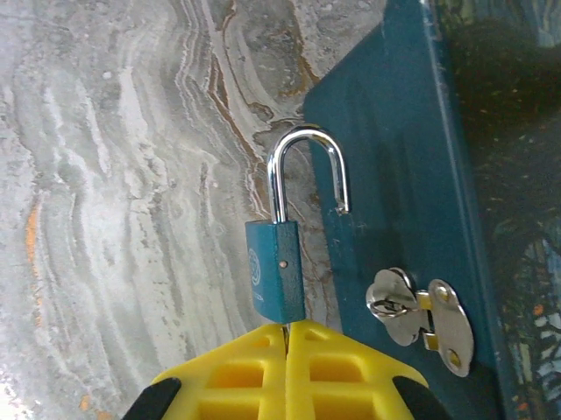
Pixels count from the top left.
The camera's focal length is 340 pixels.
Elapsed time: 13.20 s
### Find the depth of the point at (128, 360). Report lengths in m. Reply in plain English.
That's 0.115 metres.

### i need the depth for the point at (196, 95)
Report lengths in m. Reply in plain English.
Somewhere near 0.129 metres.

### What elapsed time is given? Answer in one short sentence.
The elapsed time is 13.20 s.

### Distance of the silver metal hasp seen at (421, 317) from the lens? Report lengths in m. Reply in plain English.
Around 0.088 metres.

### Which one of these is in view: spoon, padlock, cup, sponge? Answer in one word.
Padlock

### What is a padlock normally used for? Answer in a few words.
Locking things shut

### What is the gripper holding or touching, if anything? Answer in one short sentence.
The gripper is holding a blue padlock by its lower end, where a bit of metal shows between the fingers.

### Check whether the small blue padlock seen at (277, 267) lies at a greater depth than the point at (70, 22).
No.

